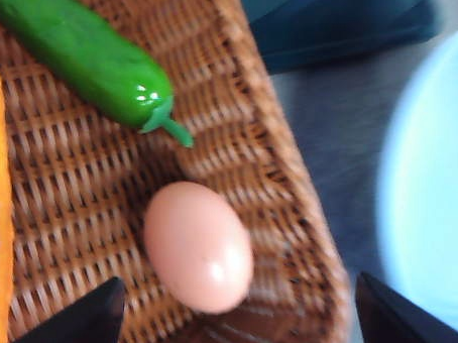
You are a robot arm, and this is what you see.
Q1. Would turning the camera to the left make the green pepper at (109, 71) drift toward the edge of the frame?
A1. no

Q2. If you read the image row by row starting at the bottom edge, which of the egg at (197, 239) or the green pepper at (109, 71) comes up first?
A2. the egg

Q3. Suppose someone exchanges the positions of the egg at (197, 239) and the green pepper at (109, 71); where would the green pepper at (109, 71) sit relative to the egg at (197, 239) in the photo, right or left?
A3. right

Q4. If the photo is revealed on screen with an upward wipe, which of the egg at (197, 239) or the green pepper at (109, 71) shows up first?
A4. the egg

